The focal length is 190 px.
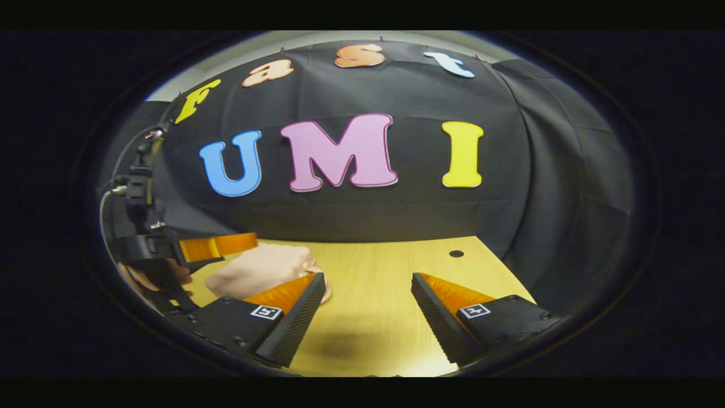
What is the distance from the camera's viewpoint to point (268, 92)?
0.466 metres

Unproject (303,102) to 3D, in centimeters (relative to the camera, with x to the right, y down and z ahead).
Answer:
(-20.8, -41.8, 50.1)

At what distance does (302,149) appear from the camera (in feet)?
1.823

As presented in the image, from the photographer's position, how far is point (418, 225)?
68.0cm

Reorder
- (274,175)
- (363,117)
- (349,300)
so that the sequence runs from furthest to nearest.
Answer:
(274,175) > (363,117) > (349,300)

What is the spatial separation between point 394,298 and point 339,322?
16.7 cm

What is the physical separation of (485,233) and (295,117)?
3.095 feet

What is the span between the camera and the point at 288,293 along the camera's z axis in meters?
0.106

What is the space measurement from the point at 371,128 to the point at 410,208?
34.7 cm

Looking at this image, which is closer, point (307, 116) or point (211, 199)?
point (307, 116)

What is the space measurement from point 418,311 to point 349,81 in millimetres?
818

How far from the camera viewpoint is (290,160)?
22.49 inches

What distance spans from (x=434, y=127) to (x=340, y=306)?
2.256 ft

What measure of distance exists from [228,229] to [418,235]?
899 mm

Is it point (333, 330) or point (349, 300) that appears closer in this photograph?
point (333, 330)

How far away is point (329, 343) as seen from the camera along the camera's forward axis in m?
0.290

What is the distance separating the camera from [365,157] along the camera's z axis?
563 millimetres

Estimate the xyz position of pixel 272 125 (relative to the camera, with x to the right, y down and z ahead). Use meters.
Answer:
(-0.323, -0.336, 0.523)

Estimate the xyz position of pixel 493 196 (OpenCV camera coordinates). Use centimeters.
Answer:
(54.2, -5.5, 61.4)

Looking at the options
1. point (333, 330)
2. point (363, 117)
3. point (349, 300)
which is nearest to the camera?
point (333, 330)

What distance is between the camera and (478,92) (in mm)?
463

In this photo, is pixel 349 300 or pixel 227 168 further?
pixel 227 168

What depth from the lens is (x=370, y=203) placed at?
2.092 ft
